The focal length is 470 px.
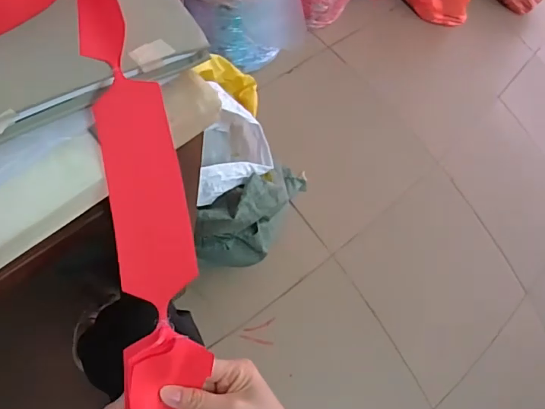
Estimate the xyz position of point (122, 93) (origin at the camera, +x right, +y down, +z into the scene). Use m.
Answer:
(-0.115, -0.090, 0.353)

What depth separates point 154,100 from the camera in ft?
1.14

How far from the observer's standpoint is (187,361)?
1.059ft

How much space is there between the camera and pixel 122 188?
34.8 centimetres

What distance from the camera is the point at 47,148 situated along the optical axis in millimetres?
354

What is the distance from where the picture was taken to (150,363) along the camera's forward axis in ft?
1.00

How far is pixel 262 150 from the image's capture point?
33.93 inches

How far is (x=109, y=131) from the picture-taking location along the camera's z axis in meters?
0.35

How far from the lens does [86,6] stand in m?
0.38

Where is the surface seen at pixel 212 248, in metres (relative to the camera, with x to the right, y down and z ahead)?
(-0.125, 0.091, 0.966)

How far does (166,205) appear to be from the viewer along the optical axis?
1.112 ft
